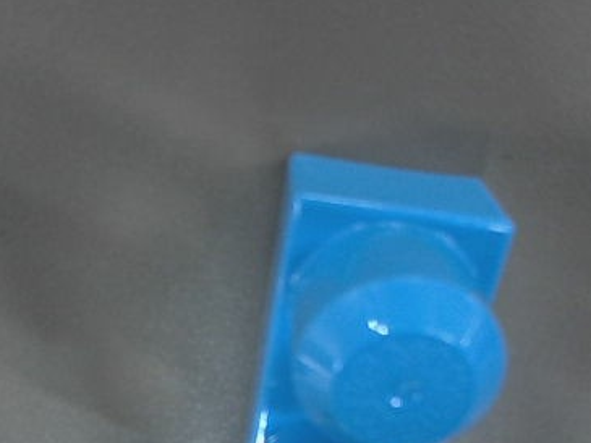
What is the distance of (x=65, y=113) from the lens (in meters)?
0.12

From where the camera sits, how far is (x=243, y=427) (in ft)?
0.48

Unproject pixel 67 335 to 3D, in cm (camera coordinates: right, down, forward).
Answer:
(-4.2, 2.1, 13.6)

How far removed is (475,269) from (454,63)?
3.2 centimetres

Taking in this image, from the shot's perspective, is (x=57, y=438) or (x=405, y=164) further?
(x=57, y=438)

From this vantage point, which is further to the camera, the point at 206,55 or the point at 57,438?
the point at 57,438

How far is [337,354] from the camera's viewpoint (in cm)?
9.8

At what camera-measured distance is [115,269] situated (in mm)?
131

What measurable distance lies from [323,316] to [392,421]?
17mm

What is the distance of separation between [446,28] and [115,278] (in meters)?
0.07

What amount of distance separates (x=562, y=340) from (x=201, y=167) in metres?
0.07

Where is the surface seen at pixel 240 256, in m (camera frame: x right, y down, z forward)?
(-0.010, 0.006, 0.131)

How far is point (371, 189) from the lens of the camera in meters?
0.11

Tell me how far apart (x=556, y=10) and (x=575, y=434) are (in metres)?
0.08

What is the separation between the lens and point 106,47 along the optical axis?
116mm

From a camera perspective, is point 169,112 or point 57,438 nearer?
point 169,112

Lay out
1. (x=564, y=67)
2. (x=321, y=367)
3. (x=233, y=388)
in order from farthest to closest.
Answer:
(x=233, y=388)
(x=564, y=67)
(x=321, y=367)

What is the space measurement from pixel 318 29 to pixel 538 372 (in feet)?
0.25

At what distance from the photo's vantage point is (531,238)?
13.1cm

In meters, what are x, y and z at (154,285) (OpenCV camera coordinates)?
(-0.025, 0.011, 0.132)

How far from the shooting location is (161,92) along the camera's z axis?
0.12 metres

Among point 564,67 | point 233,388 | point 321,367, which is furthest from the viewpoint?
point 233,388

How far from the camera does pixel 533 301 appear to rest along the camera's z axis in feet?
0.45
